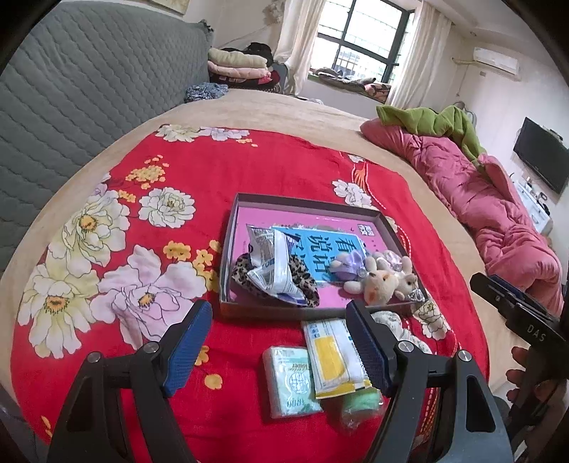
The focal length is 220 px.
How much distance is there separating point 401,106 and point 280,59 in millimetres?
1700

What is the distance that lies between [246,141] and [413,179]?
67.7cm

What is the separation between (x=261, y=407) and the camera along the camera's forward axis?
7.07 inches

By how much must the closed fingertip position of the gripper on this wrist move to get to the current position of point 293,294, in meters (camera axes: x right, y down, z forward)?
(0.014, 0.021, 0.106)

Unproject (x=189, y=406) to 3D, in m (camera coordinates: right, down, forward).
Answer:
(-0.090, 0.158, 0.158)

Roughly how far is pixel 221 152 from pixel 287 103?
39.76 inches

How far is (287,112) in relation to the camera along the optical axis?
101.1 cm

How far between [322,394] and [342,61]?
387.0cm

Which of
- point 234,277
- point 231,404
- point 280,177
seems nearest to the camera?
point 231,404

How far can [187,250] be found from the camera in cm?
29.1

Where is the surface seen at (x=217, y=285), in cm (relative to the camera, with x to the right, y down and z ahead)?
(-8.2, 5.3, 27.3)

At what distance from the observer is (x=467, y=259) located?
0.469 m

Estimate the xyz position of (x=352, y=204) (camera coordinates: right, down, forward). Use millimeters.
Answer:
(166, -91, 481)

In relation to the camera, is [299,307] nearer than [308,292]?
Yes

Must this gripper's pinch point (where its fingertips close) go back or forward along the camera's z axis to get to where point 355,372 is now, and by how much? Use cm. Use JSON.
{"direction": "forward", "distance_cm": 4.7}

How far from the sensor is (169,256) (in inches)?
11.03

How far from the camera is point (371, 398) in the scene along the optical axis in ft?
0.553

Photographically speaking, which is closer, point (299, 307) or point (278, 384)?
point (278, 384)

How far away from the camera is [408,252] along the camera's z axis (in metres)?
0.404

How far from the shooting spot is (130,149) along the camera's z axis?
1.536 ft

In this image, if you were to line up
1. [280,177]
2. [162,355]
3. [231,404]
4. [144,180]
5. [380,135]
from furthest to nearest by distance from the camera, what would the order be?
[380,135] → [280,177] → [144,180] → [231,404] → [162,355]

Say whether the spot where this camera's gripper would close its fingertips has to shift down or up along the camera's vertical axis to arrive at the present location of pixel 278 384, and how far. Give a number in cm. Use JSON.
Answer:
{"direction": "down", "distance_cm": 9.7}

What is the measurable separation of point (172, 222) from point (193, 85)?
4.139ft

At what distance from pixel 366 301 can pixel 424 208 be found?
20.36 inches

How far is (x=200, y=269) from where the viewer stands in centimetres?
27.9

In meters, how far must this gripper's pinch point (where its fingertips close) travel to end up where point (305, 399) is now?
0.123

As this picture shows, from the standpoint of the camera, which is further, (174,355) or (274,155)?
(274,155)
